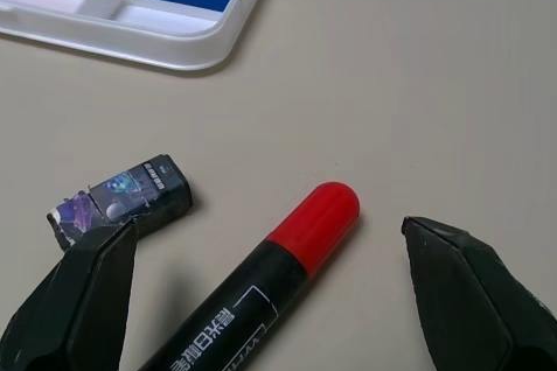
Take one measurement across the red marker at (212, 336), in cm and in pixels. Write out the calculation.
Physical size ~ 1.8 cm
Opposite edges: (191, 316), (242, 365)
Size in pixels = sqrt((242 - 191)**2 + (365 - 316)**2) = 71 px
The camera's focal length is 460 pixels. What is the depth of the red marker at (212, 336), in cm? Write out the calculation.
Depth = focal length * physical size / size in pixels = 460 * 1.8 / 71 = 11.7 cm
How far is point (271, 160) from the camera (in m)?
0.159
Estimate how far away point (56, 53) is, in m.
0.191
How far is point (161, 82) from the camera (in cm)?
18.2
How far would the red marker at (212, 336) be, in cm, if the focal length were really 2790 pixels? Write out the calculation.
Depth = focal length * physical size / size in pixels = 2790 * 1.8 / 71 = 70.7 cm
